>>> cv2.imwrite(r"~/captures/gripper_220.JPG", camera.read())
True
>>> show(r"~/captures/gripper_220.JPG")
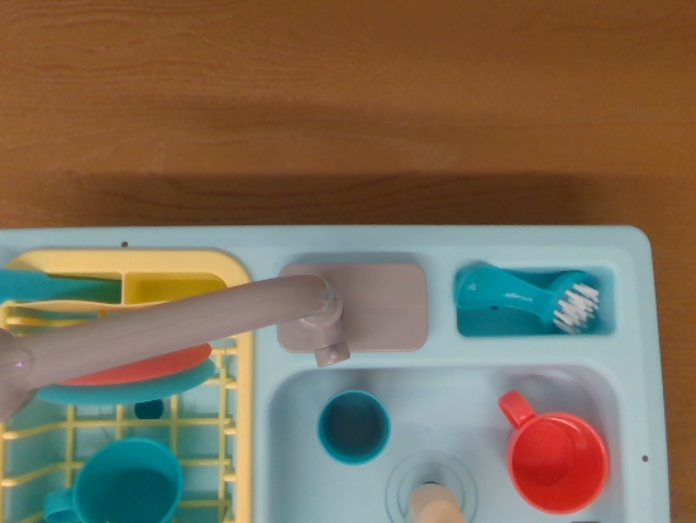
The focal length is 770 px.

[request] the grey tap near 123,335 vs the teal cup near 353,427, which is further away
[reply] the teal cup
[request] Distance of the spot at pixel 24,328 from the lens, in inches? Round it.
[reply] roughly 18 inches
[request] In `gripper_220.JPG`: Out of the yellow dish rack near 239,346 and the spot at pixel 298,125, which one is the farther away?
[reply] the spot at pixel 298,125
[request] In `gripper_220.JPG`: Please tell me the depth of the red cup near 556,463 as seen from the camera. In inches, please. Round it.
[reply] roughly 19 inches
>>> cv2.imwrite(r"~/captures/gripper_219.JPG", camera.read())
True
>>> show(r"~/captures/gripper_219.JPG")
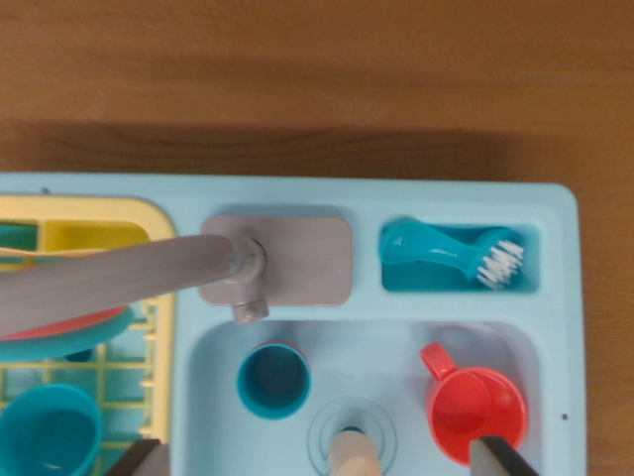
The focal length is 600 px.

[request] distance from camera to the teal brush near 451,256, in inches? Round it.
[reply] roughly 14 inches
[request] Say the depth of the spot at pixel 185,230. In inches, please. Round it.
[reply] roughly 13 inches
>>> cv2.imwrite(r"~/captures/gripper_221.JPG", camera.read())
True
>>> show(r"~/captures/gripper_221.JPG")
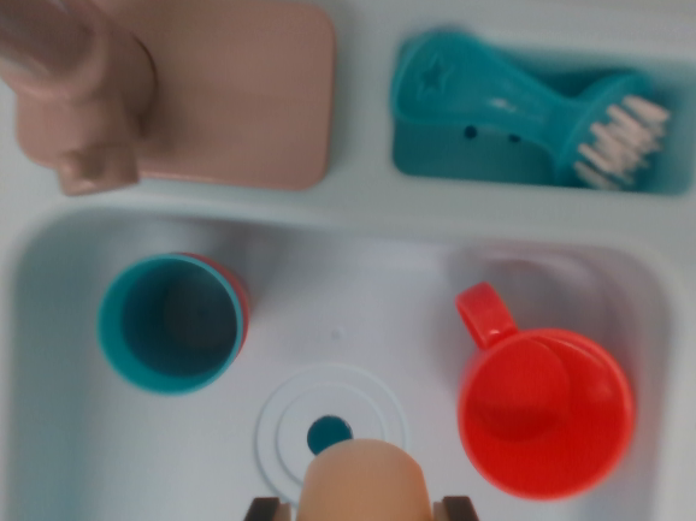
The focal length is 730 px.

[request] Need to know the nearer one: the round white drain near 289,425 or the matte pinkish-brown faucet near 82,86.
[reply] the matte pinkish-brown faucet
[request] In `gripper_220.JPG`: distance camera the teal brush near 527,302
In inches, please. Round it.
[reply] roughly 18 inches
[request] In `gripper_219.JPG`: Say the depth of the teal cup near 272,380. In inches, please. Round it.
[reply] roughly 15 inches
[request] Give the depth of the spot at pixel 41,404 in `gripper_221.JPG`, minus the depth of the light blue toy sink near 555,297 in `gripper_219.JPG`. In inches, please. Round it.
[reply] -4 inches
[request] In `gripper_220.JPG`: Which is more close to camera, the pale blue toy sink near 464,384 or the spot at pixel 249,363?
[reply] the spot at pixel 249,363
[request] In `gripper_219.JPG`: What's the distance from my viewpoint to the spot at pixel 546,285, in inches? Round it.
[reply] roughly 14 inches
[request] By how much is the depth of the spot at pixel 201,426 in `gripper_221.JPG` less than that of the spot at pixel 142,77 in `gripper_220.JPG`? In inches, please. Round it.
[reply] 11 inches
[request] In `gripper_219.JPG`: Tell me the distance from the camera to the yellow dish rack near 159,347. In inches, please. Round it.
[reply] roughly 13 inches
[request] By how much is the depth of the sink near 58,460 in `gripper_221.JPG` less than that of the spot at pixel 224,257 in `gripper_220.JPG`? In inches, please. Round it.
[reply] 7 inches
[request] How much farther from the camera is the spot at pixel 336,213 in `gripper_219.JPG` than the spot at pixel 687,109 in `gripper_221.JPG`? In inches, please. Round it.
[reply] 5 inches
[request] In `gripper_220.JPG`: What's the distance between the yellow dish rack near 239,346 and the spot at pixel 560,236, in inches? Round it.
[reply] roughly 8 inches
